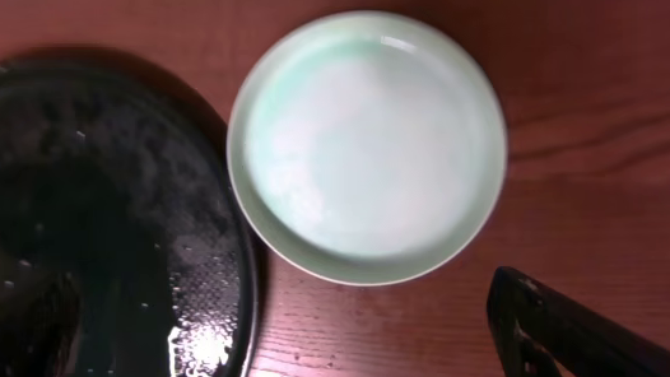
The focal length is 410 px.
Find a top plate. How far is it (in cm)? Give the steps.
Position in the image: (368, 128)
Endpoints: (228, 148), (506, 148)
Size in pixels = 506 - 228 = 278 px
Real size ≈ 18.9 cm
Depth = focal length * real size / size in pixels = 410 * 18.9 / 278 = 27.9 cm
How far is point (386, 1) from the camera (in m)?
0.313
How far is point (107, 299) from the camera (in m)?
0.330
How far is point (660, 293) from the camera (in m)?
0.274
